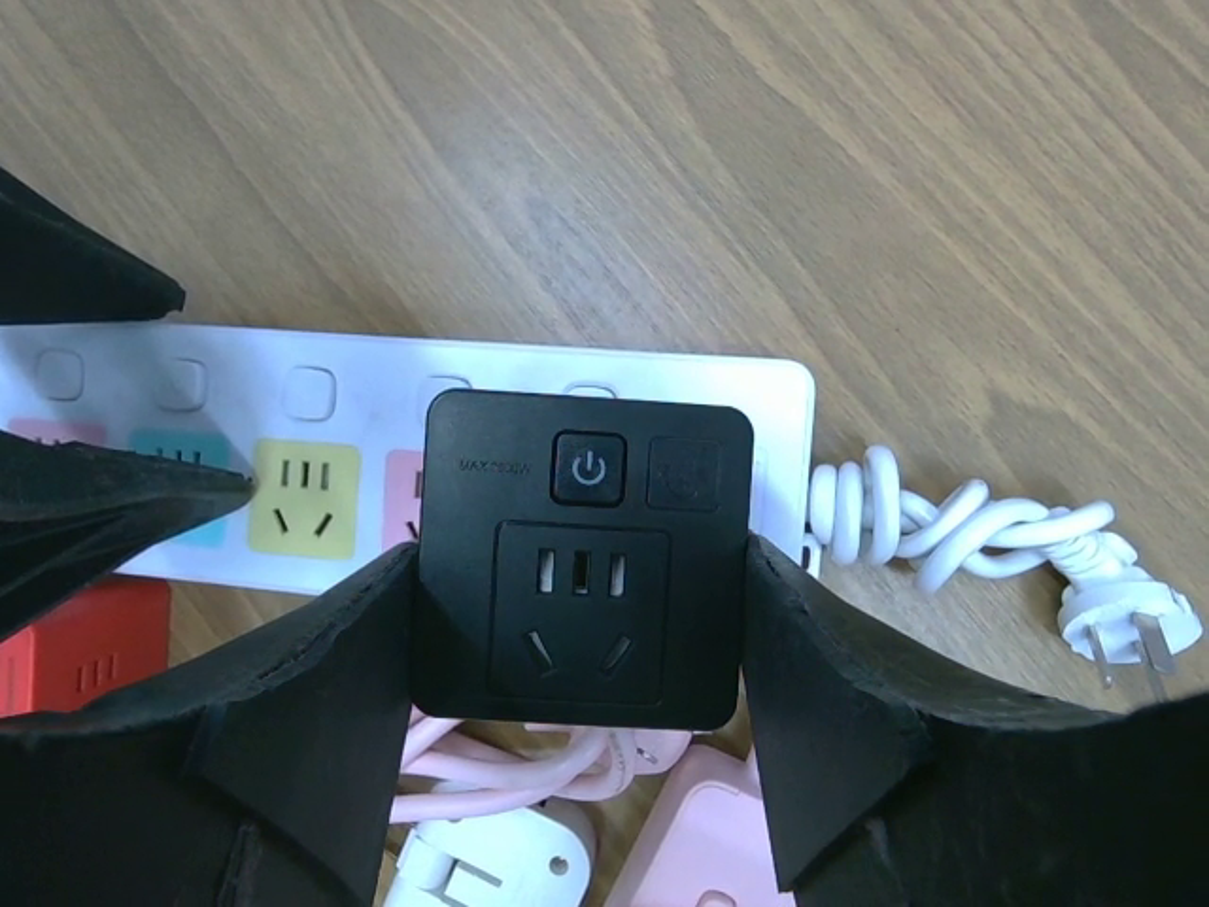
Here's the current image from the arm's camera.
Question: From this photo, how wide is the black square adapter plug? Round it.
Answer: 2 in

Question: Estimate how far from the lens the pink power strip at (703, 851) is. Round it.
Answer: 8 in

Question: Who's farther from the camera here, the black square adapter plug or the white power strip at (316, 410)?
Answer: the white power strip

